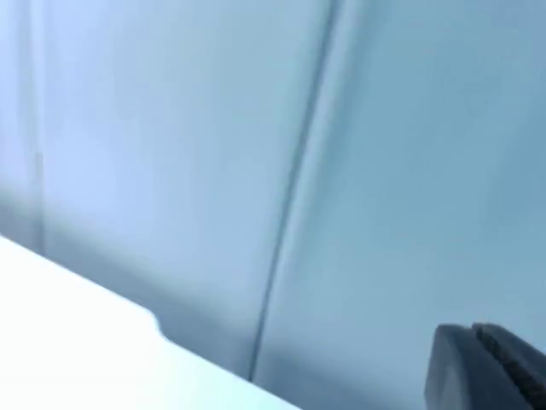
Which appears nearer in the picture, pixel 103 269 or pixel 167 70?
pixel 167 70

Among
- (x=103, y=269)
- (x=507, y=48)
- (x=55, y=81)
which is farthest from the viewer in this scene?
(x=103, y=269)

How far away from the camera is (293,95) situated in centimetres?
50.9

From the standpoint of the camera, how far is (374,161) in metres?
0.500

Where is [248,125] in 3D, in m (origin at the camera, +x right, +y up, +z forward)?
(-0.025, 0.100, 0.548)

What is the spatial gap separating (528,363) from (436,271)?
44.1 centimetres

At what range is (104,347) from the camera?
62.3 cm

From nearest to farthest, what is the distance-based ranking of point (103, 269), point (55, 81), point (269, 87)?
point (269, 87), point (55, 81), point (103, 269)

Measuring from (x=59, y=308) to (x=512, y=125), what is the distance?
0.550m

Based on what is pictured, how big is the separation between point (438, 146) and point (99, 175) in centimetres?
44.1

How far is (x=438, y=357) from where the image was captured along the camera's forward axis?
11.4cm

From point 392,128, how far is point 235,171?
0.618 ft

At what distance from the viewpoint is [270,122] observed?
535mm

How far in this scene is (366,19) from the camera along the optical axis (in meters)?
0.446

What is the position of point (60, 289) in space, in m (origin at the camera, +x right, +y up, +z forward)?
(-0.276, -0.091, 0.686)

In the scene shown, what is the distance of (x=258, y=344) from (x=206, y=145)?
0.281 m

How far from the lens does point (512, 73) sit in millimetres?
412

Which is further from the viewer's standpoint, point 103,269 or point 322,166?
point 103,269

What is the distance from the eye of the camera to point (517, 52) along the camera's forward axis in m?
0.404

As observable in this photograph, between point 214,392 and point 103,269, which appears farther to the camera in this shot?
point 103,269

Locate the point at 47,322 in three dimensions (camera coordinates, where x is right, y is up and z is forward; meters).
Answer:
(-0.272, -0.124, 0.635)

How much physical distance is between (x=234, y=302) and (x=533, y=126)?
1.362 feet

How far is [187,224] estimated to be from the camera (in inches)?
26.08
